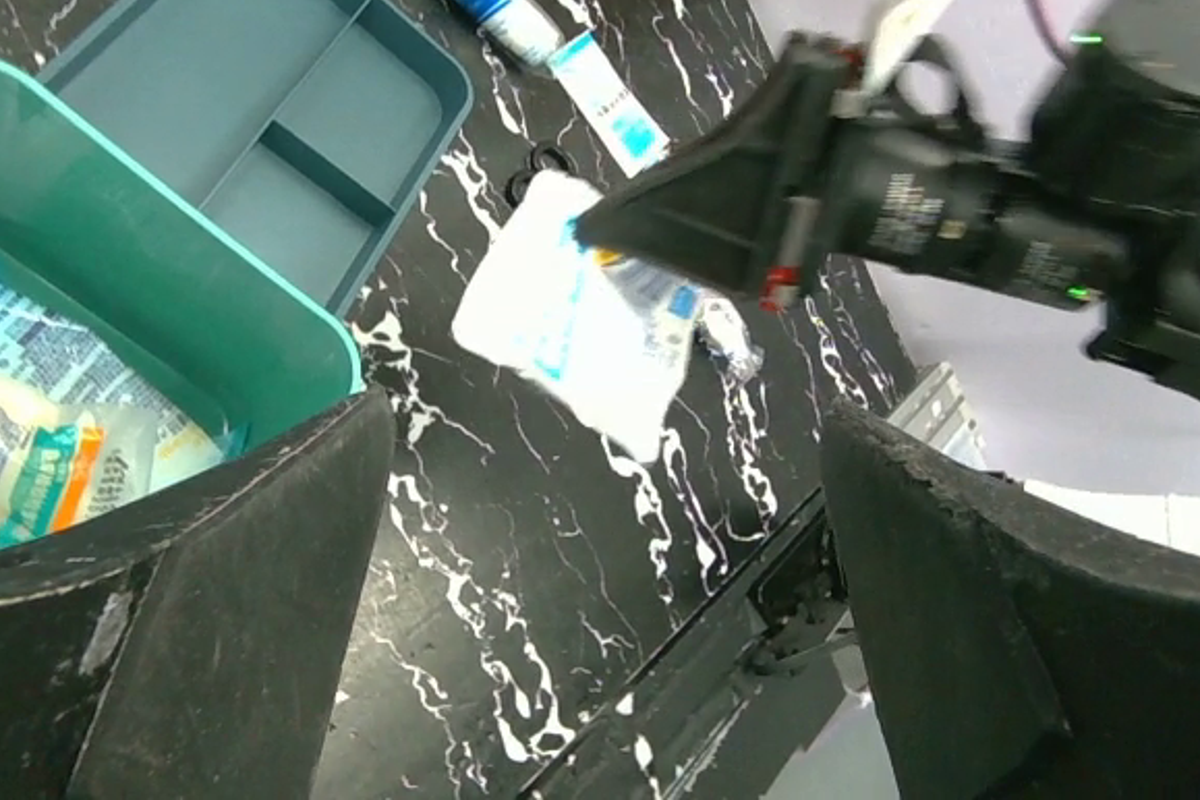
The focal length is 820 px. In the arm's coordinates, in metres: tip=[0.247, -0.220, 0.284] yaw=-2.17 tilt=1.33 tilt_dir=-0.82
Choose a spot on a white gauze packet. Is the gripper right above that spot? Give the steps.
White gauze packet: at (539, 313)
Spot straight below the gripper: (170, 527)
Error right in the picture ≈ 0.085 m
Error up in the picture ≈ 0.079 m
Picture right, in the arm's axes = (cos(yaw), sin(yaw)) = (cos(-2.17), sin(-2.17)) = (-0.564, -0.826)
Picture up, in the arm's axes = (-sin(yaw), cos(yaw)) = (0.826, -0.564)
Move = error right · picture right + error up · picture up = 0.085 · (-0.564, -0.826) + 0.079 · (0.826, -0.564) = (0.017, -0.115) m
Goal = tip + move = (0.247, -0.220) + (0.017, -0.115) = (0.264, -0.335) m
Length of the move = √(0.017² + (-0.115)²) = 0.116 m
Lined up (within 0.02 m)? 0.116 ≥ 0.02, so no
